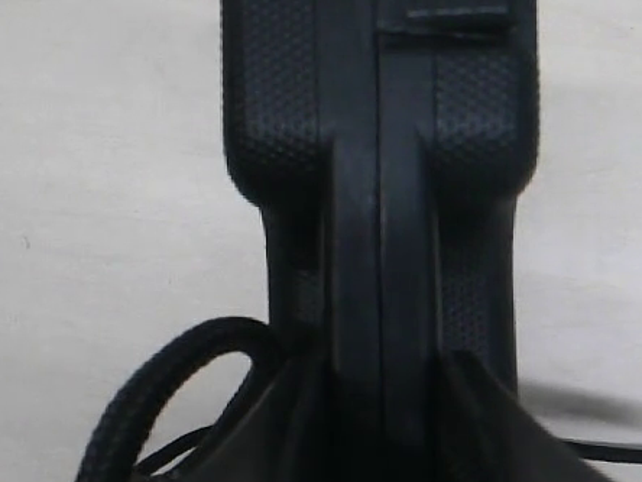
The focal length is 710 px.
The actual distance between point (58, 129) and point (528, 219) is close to 8.9 in.
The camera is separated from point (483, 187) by 4.5 in.
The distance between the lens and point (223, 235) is 13.3 in.
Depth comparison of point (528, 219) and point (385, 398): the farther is point (528, 219).
